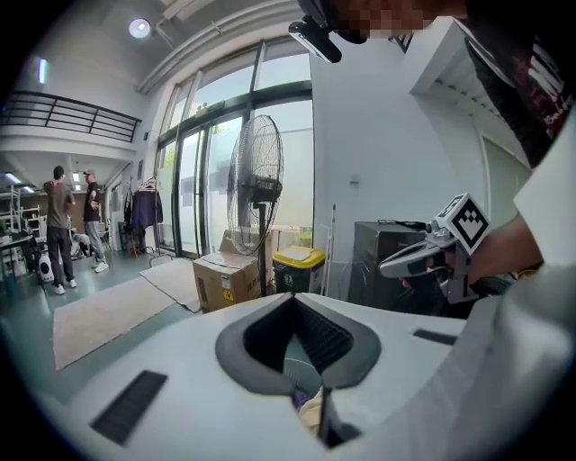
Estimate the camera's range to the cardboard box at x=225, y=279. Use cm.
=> 89.5
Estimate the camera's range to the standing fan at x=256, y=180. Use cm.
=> 72.8
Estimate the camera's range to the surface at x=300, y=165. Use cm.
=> 156.9
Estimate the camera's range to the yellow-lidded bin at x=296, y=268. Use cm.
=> 96.7
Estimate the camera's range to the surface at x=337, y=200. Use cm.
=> 121.9
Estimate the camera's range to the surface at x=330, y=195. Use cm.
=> 123.0
